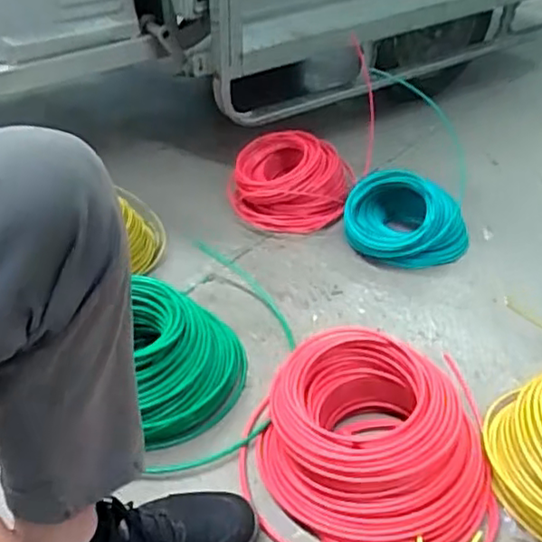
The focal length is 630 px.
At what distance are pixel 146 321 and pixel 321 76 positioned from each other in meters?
0.94

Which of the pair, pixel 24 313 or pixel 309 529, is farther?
pixel 309 529

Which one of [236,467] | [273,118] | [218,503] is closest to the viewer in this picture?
[218,503]

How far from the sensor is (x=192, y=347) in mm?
843

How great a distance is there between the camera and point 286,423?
0.73m

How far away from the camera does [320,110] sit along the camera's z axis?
1.40 metres

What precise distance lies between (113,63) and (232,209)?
15.44 inches

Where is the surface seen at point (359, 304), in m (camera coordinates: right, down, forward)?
(0.145, 0.055, 1.037)

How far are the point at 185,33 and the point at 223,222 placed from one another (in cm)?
39.7

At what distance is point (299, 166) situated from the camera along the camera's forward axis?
1.18m

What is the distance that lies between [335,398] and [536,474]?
0.25 m

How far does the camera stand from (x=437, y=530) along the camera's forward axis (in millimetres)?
707

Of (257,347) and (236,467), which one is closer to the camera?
(236,467)

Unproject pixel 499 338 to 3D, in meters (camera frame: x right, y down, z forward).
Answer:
(0.355, 0.105, 0.982)

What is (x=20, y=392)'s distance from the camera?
439mm

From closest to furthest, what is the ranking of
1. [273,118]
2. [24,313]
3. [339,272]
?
[24,313], [339,272], [273,118]

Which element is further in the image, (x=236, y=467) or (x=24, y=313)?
(x=236, y=467)

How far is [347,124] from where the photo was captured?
4.816 feet

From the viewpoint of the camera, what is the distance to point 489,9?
1.72 meters

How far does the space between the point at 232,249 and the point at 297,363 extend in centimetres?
42.0

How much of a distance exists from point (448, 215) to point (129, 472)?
75.4cm

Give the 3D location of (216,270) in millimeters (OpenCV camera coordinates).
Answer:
(-92, -2, 1070)

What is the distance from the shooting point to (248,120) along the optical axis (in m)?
1.31
